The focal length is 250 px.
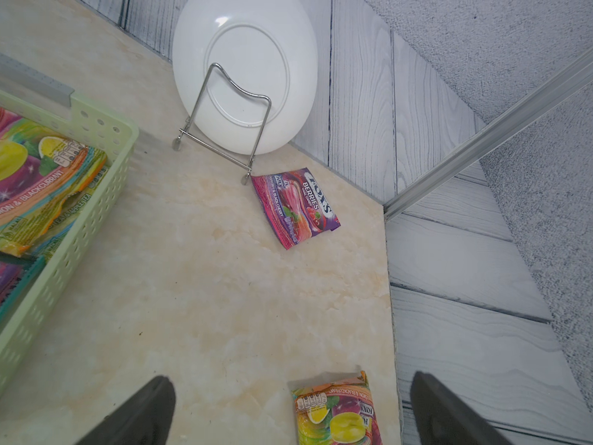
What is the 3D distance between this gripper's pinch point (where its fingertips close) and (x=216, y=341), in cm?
23.3

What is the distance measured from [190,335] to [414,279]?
46.2 cm

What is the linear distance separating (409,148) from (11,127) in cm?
61.5

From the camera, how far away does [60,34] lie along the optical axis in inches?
15.09

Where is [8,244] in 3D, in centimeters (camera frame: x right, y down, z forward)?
(-23.6, 1.7, 20.1)

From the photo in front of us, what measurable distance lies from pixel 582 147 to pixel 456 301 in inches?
11.62

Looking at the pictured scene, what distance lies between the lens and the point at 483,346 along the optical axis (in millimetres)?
387

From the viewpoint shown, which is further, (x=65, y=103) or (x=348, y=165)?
(x=348, y=165)

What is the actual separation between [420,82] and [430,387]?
52.4 cm

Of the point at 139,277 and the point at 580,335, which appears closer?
the point at 139,277

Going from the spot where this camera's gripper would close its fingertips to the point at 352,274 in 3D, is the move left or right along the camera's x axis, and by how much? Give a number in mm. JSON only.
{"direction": "right", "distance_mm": 106}

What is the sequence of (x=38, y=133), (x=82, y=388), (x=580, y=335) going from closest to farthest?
(x=82, y=388)
(x=38, y=133)
(x=580, y=335)

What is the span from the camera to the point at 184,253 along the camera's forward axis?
0.321 m

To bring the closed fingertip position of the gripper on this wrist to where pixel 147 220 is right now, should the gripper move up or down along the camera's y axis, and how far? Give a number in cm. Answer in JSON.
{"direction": "up", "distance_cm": 5.8}

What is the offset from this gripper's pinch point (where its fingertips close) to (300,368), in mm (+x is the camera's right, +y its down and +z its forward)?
(5, 129, 236)

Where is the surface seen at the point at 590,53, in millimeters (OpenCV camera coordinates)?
(477, -255, 425)

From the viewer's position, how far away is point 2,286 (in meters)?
0.184

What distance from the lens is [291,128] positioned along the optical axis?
15.53 inches

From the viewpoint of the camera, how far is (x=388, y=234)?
2.163 feet

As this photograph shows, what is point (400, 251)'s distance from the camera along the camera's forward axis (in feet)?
1.981

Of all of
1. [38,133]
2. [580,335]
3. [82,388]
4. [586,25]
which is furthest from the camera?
[586,25]

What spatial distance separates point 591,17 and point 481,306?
1.462 feet

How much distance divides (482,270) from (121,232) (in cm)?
56.3

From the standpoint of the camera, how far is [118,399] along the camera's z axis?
222mm

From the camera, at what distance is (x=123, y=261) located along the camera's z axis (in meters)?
0.280

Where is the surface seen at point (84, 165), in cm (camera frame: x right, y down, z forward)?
(-22.7, -5.7, 26.8)
